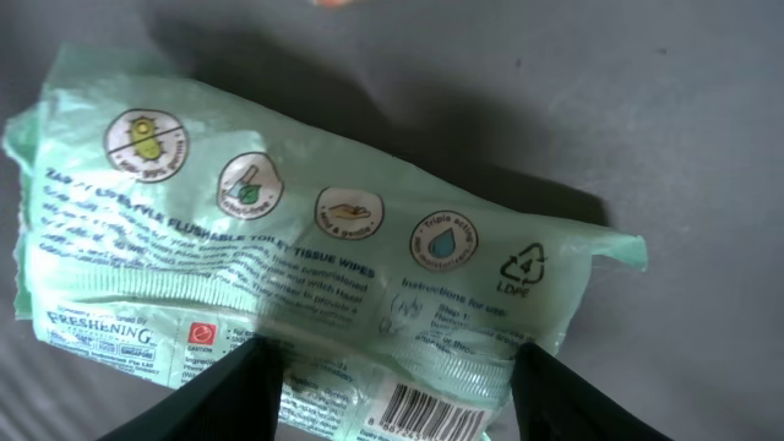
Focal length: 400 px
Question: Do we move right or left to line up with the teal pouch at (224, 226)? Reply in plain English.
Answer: The answer is left.

